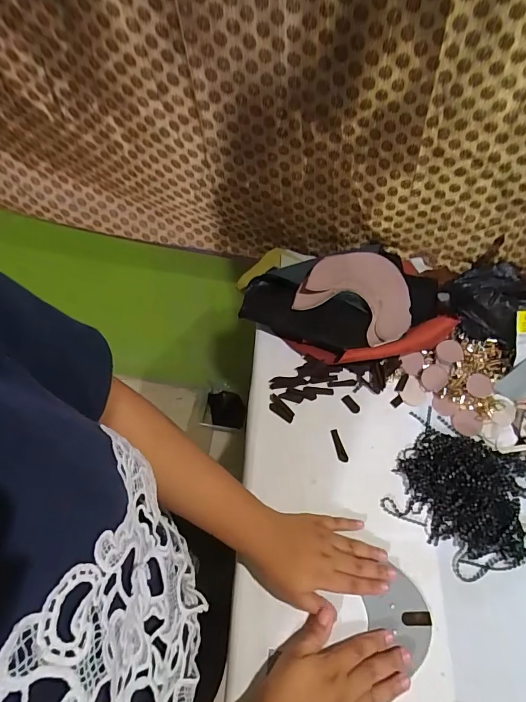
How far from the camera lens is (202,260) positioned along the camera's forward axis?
0.817 metres

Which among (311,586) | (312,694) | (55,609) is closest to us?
(55,609)

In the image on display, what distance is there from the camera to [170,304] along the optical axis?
1.021 meters

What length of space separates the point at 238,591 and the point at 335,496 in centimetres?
14.8

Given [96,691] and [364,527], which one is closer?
[96,691]

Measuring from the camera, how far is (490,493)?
0.443 metres

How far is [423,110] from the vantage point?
19.06 inches

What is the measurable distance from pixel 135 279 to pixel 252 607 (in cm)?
76.4

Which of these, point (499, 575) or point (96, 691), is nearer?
point (96, 691)

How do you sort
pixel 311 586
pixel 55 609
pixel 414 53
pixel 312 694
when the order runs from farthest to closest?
pixel 414 53
pixel 311 586
pixel 312 694
pixel 55 609

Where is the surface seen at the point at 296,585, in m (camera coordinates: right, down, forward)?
(0.033, 0.234, 0.389)

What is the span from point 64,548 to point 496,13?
1.917 feet

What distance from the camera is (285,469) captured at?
0.478 m

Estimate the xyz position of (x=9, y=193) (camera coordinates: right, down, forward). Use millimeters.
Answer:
(-477, -297, 734)

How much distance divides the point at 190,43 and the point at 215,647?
0.864 metres

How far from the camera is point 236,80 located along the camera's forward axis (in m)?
0.491

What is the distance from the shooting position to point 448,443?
1.602 feet

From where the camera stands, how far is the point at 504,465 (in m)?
0.476

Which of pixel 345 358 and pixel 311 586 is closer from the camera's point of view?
pixel 311 586

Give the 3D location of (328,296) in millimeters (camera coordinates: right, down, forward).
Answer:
(97, -80, 579)

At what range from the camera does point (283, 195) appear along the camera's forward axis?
0.630m

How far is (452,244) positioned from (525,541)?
0.449m

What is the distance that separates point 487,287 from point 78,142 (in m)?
0.670
